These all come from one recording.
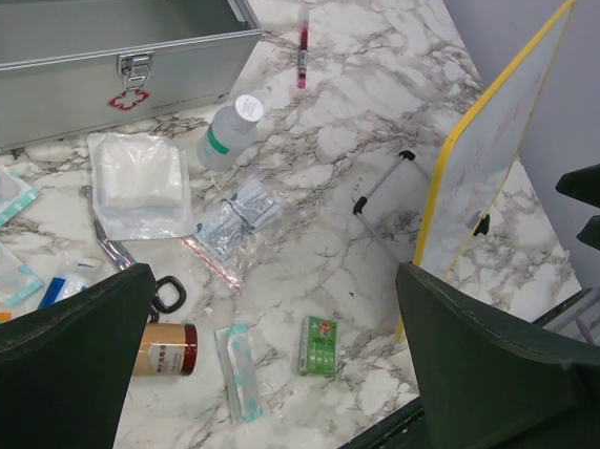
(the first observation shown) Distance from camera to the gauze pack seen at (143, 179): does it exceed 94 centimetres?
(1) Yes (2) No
2
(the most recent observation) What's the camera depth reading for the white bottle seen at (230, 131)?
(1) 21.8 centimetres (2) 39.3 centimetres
2
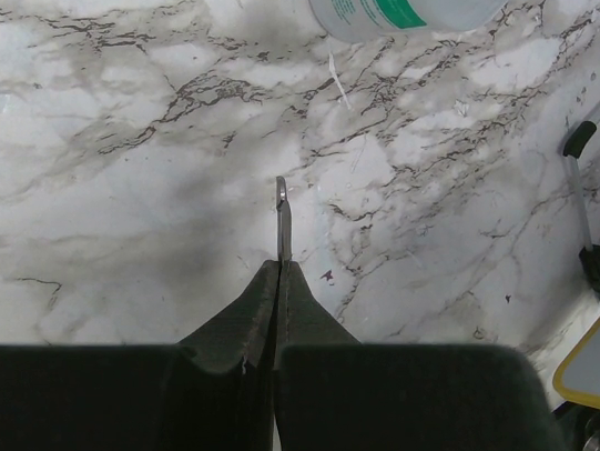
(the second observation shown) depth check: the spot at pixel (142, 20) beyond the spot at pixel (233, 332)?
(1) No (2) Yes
2
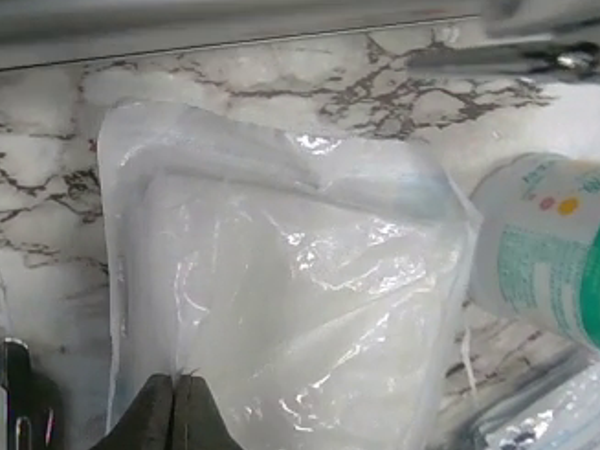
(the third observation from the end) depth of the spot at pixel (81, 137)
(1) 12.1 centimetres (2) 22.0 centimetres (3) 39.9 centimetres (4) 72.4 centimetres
3
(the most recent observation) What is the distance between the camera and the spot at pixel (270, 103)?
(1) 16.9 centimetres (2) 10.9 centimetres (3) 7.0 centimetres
1
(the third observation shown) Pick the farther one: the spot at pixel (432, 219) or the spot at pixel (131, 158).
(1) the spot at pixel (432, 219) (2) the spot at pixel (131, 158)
1
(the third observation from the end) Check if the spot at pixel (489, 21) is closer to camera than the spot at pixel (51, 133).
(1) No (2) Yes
1
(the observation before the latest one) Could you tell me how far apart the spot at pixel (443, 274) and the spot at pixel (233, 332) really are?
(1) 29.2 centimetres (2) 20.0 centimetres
2
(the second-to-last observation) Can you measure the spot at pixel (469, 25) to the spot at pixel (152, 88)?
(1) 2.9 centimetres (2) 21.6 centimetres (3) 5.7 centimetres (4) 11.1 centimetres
4
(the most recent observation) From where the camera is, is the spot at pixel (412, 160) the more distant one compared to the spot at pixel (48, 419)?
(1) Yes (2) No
1
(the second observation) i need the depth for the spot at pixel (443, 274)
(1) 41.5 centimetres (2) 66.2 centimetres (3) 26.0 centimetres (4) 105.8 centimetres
3
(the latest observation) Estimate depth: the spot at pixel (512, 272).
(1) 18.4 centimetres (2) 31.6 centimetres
1
